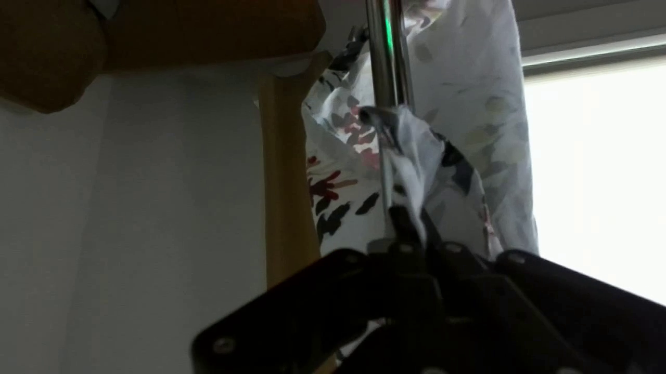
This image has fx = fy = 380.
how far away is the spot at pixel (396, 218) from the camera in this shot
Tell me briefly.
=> 0.15 meters.
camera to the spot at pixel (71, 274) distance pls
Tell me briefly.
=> Roughly 1.37 meters.
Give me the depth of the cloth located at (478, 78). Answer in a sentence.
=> It's roughly 0.24 meters from the lens.
